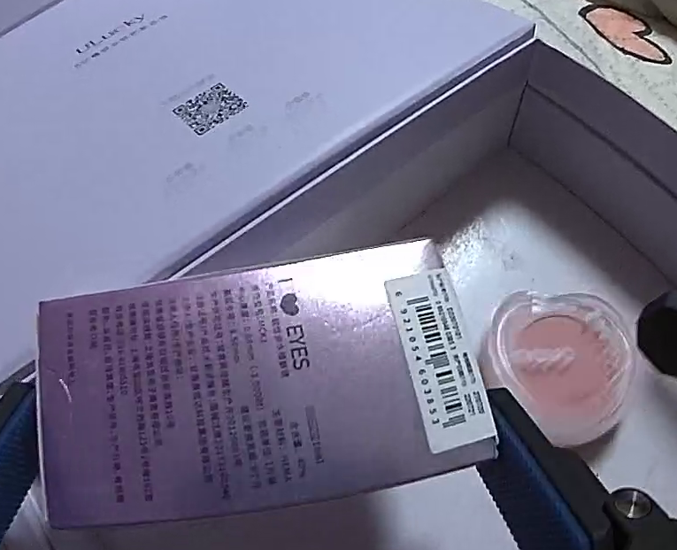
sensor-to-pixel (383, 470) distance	97 mm
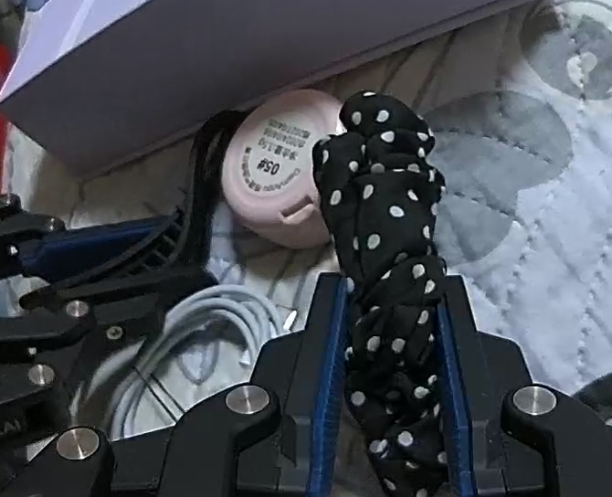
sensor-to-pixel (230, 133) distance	197 mm
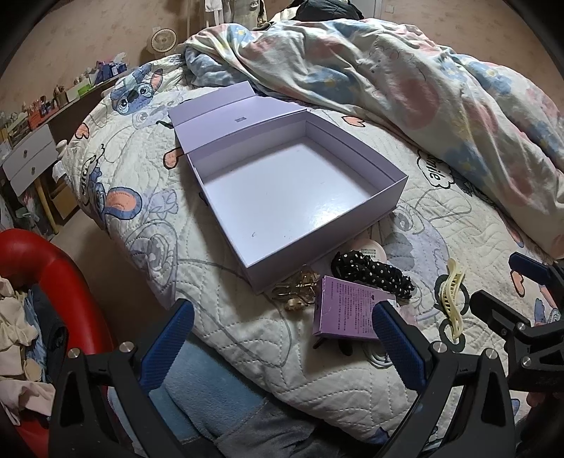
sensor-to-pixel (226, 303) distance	209 mm
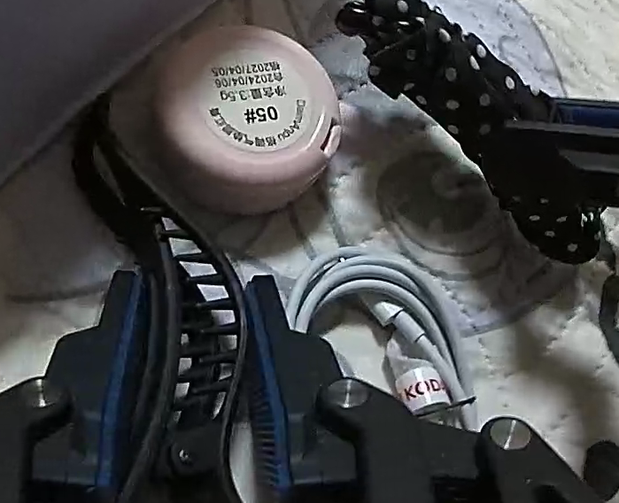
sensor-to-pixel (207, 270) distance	128 mm
